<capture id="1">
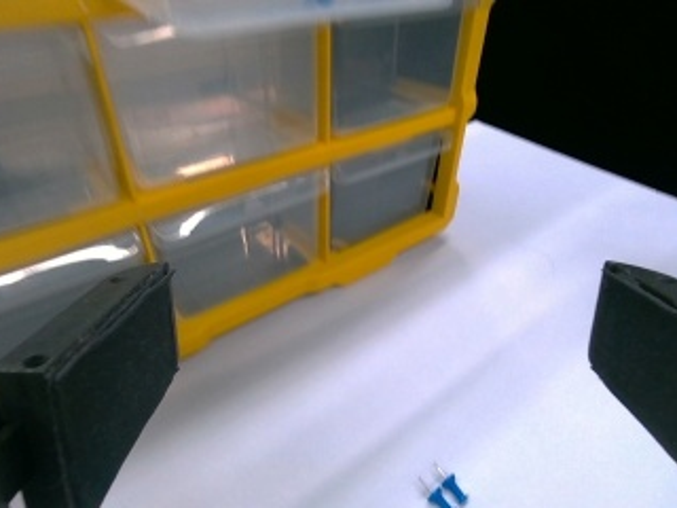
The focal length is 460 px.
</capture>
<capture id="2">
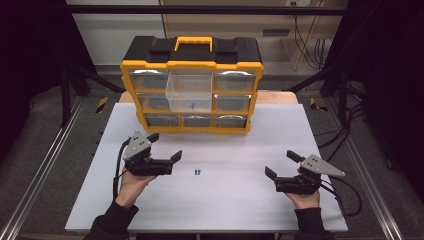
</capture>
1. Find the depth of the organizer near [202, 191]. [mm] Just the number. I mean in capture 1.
248
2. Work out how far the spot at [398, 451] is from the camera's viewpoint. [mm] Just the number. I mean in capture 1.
256
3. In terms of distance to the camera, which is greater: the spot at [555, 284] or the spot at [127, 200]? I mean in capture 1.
spot at [555, 284]
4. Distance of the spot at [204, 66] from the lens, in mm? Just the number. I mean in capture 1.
224
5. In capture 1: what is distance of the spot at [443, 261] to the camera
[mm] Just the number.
393
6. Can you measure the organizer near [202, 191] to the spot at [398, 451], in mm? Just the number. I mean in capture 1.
180
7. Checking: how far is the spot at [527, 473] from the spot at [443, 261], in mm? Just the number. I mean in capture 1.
184
